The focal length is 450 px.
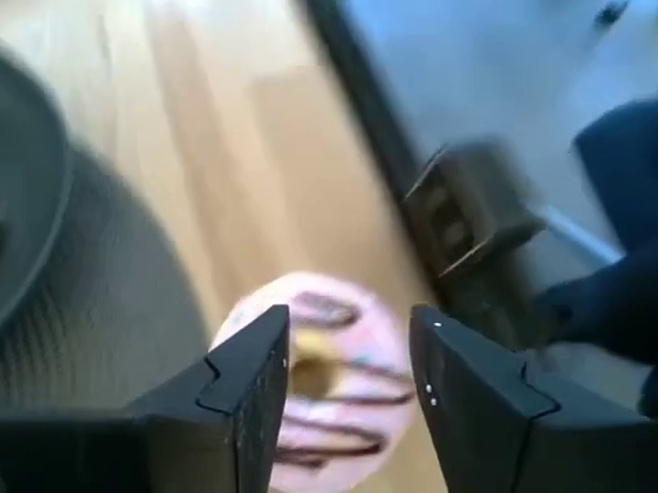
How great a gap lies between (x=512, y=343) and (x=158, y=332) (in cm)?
15.5

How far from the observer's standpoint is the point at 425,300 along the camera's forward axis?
20.9cm

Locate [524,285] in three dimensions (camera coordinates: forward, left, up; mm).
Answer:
(187, -81, -16)

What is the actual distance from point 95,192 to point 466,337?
195 millimetres

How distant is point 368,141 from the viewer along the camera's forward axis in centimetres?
24.7

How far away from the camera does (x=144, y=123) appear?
0.238m

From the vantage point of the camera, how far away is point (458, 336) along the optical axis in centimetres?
8.8

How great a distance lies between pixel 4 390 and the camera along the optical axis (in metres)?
0.170

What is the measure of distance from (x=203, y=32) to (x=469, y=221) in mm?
203

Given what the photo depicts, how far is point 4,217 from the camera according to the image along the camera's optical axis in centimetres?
19.3

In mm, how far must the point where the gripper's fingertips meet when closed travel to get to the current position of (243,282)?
104

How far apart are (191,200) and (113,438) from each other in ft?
0.646

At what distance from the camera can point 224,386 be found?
2.53 inches

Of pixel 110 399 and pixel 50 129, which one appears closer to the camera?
pixel 110 399

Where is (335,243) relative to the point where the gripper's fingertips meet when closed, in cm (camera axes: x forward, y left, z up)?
(10.8, 0.3, 2.2)

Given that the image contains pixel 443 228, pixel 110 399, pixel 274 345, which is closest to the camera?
pixel 274 345

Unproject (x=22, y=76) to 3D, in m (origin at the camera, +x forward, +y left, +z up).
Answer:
(0.216, 0.154, 0.086)

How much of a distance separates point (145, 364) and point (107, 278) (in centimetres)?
4.4

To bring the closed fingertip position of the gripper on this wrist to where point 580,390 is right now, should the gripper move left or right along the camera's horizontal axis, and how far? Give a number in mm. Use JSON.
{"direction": "right", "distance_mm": 32}

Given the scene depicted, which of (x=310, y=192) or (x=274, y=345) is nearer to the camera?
(x=274, y=345)

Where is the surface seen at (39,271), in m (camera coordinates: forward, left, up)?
(0.176, 0.119, -0.010)

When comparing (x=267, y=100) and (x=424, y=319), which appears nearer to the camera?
(x=424, y=319)

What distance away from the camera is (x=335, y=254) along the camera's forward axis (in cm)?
21.5

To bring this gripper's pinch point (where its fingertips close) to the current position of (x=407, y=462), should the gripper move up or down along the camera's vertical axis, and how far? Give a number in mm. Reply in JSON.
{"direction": "down", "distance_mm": 67}

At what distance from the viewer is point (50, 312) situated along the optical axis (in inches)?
7.27

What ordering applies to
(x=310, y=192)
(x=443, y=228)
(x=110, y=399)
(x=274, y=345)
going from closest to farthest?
(x=274, y=345) → (x=110, y=399) → (x=443, y=228) → (x=310, y=192)

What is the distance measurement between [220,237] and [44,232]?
77 mm
